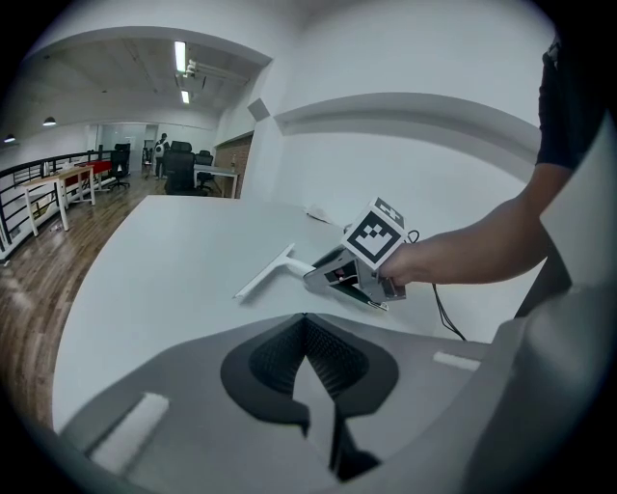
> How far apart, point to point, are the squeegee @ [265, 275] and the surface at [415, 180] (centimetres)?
75.6 cm
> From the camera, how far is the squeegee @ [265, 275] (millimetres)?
276 mm
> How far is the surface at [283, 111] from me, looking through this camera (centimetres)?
101.6 cm
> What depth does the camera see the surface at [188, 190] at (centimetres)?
172.7 cm
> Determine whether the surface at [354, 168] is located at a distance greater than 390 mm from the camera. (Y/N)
Y
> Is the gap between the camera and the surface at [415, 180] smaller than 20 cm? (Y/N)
N
